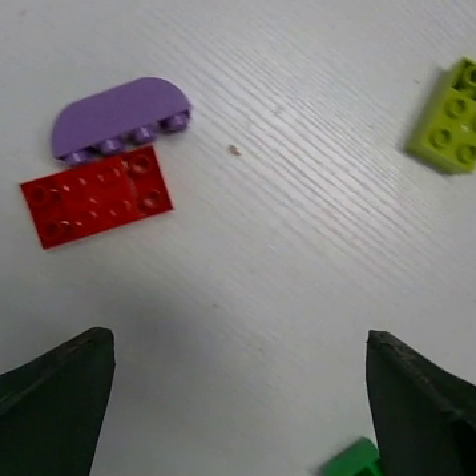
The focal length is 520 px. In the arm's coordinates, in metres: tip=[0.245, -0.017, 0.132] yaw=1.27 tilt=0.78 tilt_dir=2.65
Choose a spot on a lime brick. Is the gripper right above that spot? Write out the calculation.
Lime brick: at (462, 113)
Spot straight below the gripper: (205, 286)
Error right in the picture ≈ 0.122 m
Error up in the picture ≈ 0.085 m
Picture right, in the arm's axes = (cos(yaw), sin(yaw)) = (cos(1.27), sin(1.27)) = (0.296, 0.955)
Picture up, in the arm's axes = (-sin(yaw), cos(yaw)) = (-0.955, 0.296)
Move = error right · picture right + error up · picture up = 0.122 · (0.296, 0.955) + 0.085 · (-0.955, 0.296) = (-0.045, 0.142) m
Target = tip + move = (0.245, -0.017) + (-0.045, 0.142) = (0.200, 0.125) m
Distance to move = √((-0.045)² + 0.142²) = 0.149 m
Lined up (within 0.02 m)? 0.149 ≥ 0.02, so no
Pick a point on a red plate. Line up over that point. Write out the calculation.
Red plate: at (97, 196)
Spot straight below the gripper: (205, 286)
Error right in the picture ≈ -0.051 m
Error up in the picture ≈ 0.045 m
Picture right, in the arm's axes = (cos(yaw), sin(yaw)) = (cos(1.27), sin(1.27)) = (0.296, 0.955)
Picture up, in the arm's axes = (-sin(yaw), cos(yaw)) = (-0.955, 0.296)
Move = error right · picture right + error up · picture up = -0.051 · (0.296, 0.955) + 0.045 · (-0.955, 0.296) = (-0.058, -0.035) m
Target = tip + move = (0.245, -0.017) + (-0.058, -0.035) = (0.187, -0.052) m
Distance to move = √((-0.058)² + (-0.035)²) = 0.068 m
Lined up before the move (within 0.02 m)? 0.068 ≥ 0.02, so no
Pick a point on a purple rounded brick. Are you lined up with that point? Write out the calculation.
Purple rounded brick: at (122, 117)
Spot straight below the gripper: (205, 286)
Error right in the picture ≈ -0.037 m
Error up in the picture ≈ 0.078 m
Picture right, in the arm's axes = (cos(yaw), sin(yaw)) = (cos(1.27), sin(1.27)) = (0.296, 0.955)
Picture up, in the arm's axes = (-sin(yaw), cos(yaw)) = (-0.955, 0.296)
Move = error right · picture right + error up · picture up = -0.037 · (0.296, 0.955) + 0.078 · (-0.955, 0.296) = (-0.085, -0.012) m
Target = tip + move = (0.245, -0.017) + (-0.085, -0.012) = (0.160, -0.029) m
Distance to move = √((-0.085)² + (-0.012)²) = 0.086 m
Lined up (within 0.02 m)? 0.086 ≥ 0.02, so no
